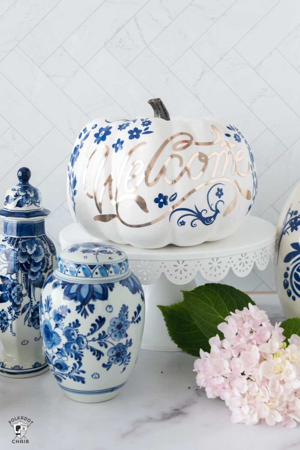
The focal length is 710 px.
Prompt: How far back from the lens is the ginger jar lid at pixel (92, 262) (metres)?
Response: Around 0.807 m.

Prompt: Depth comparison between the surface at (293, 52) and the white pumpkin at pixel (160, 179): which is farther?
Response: Farther: the surface at (293, 52)

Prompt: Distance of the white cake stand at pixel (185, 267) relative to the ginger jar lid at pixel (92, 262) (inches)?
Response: roughly 5.0 in

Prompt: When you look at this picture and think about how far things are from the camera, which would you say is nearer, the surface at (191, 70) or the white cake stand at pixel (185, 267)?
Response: The white cake stand at pixel (185, 267), it seems.

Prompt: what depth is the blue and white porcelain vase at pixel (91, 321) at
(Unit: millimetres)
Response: The depth is 796 mm.

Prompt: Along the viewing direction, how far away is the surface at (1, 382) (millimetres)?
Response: Approximately 903 mm.

